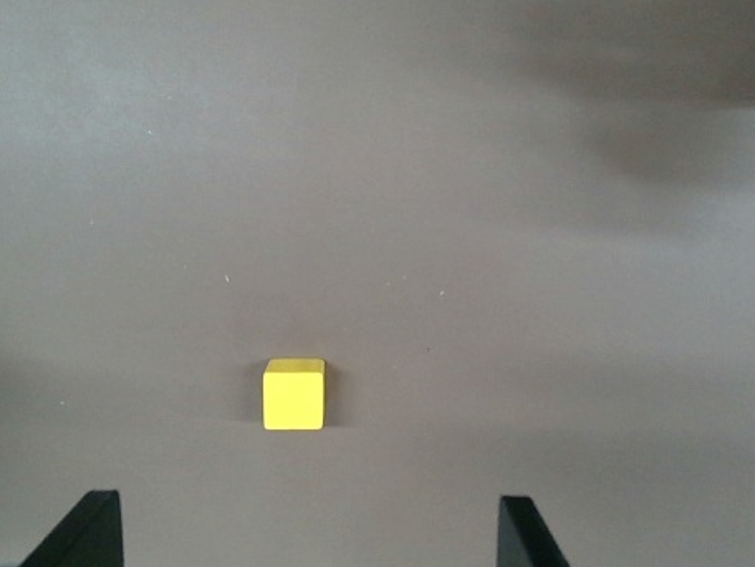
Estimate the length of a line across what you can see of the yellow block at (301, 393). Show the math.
Physical size ≈ 5.2 cm
Edges: (262, 393), (325, 393)
Size in the image = 325 − 262 = 63 px
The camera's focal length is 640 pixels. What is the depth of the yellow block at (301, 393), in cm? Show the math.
Distance from the camera = focal length × physical size ÷ size in the image = 640 × 5.2 ÷ 63 = 52.8 cm
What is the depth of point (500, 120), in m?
0.55
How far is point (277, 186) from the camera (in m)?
0.56
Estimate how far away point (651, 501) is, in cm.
59.0
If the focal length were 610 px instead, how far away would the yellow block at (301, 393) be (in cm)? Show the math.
Distance from the camera = focal length × physical size ÷ size in the image = 610 × 5.2 ÷ 63 = 50.3 cm
